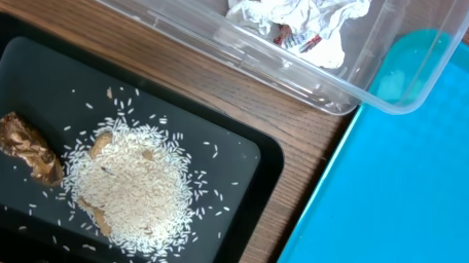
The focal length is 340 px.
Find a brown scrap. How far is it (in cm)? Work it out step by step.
Position in the image: (22, 143)
Edge pixels: (23, 159), (42, 135)
Size in pixels = √((42 − 23)² + (159 − 135)²) = 31 px
True size ≈ 2.5 cm
Depth = focal length × true size / size in pixels = 340 × 2.5 / 31 = 27.4 cm
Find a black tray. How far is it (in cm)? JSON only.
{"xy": [22, 72], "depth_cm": 28.6}
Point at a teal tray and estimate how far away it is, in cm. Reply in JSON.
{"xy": [426, 202], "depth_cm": 35.1}
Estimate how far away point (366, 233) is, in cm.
34.8
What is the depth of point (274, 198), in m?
0.333
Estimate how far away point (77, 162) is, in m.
0.301
